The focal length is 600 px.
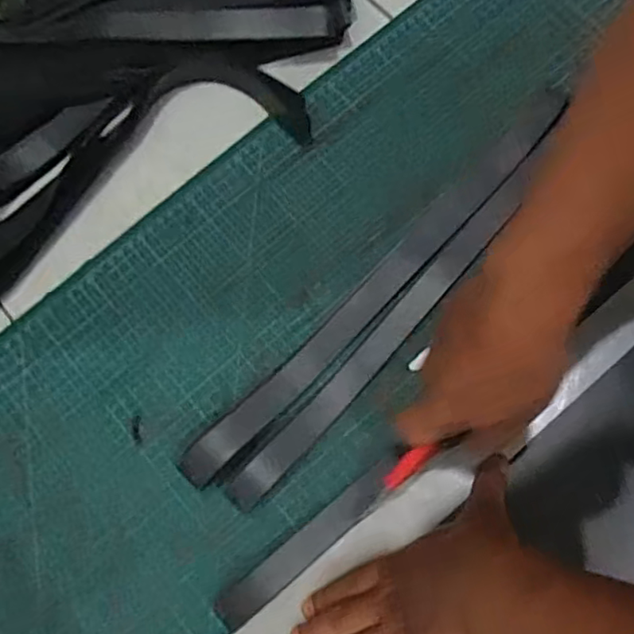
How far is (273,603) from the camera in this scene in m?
0.41

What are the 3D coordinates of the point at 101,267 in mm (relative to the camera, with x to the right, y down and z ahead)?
(-163, -37, 510)

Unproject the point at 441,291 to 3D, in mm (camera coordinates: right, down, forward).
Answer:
(98, -19, 447)

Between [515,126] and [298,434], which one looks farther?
[515,126]

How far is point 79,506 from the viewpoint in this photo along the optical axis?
18.14 inches

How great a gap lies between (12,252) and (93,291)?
0.07m

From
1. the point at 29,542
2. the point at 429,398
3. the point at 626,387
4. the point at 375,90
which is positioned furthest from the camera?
the point at 375,90

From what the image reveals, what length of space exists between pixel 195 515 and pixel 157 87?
0.35 meters

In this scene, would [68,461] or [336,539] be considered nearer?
[336,539]

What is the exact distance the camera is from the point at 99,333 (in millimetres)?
494

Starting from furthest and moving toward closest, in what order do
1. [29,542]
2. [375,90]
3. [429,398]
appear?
[375,90]
[29,542]
[429,398]

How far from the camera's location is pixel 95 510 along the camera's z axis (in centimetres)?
45.8

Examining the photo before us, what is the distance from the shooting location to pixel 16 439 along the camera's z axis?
48.1cm

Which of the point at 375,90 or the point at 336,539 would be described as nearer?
the point at 336,539

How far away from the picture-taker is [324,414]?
1.434ft

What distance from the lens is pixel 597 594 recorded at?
238 millimetres

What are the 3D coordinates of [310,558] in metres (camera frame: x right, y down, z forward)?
(-0.002, 0.167, 0.409)

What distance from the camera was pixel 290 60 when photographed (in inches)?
21.09

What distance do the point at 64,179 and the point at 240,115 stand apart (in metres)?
0.15

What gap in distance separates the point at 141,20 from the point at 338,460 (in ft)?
1.24

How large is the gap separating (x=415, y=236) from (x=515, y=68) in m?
0.17

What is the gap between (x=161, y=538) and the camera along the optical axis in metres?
0.44

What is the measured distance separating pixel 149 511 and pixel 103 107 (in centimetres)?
33.1
